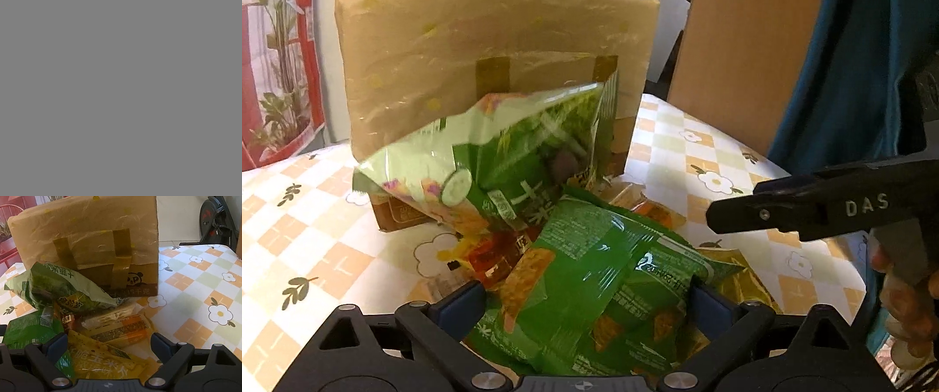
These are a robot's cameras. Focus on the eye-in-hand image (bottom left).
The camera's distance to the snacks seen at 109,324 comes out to 0.271 m.
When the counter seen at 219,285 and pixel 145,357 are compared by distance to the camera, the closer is pixel 145,357.
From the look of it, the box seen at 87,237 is 0.267 m from the camera.
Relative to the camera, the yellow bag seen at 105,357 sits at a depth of 0.208 m.
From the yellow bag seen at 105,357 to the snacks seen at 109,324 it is 0.072 m.
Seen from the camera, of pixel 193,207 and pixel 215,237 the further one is pixel 193,207.
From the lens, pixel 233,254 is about 0.451 m away.
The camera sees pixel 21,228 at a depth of 0.255 m.
